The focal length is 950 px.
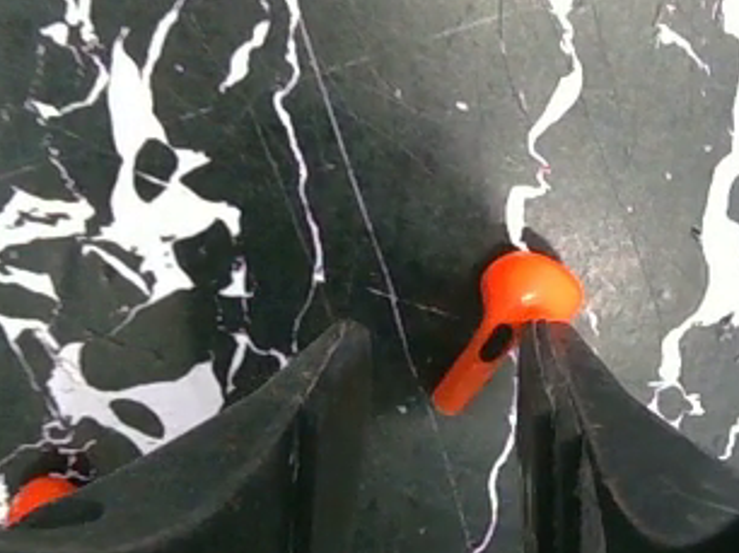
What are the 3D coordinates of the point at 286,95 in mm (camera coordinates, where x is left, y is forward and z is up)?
(13, 149, 28)

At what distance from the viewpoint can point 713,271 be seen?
16.4 cm

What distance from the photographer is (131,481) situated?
0.087 metres

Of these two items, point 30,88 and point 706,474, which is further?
point 30,88

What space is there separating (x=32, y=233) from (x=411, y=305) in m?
0.061

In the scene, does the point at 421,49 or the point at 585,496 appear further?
the point at 421,49

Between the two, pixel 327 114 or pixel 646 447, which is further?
pixel 327 114

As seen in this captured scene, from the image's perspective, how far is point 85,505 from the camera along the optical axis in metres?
0.080

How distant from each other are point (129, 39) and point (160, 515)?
0.089 m

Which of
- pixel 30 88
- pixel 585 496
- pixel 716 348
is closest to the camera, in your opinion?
pixel 585 496

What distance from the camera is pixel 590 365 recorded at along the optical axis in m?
0.118

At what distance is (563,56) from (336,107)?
37 mm

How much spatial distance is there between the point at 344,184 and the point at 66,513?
8.6cm

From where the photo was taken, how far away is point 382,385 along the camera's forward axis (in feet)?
0.549

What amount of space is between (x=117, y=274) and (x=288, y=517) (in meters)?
0.081

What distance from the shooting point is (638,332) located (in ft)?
0.548

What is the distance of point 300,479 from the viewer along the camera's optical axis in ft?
0.304

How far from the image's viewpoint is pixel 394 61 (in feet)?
0.486

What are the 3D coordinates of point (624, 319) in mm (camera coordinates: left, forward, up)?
(-45, 166, -8)

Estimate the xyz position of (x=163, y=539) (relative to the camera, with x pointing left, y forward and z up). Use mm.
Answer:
(13, 65, -17)

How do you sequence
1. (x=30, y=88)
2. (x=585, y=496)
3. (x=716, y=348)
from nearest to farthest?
(x=585, y=496) < (x=30, y=88) < (x=716, y=348)

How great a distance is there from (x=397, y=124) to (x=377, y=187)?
11mm

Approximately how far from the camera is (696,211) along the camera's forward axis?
16.0cm
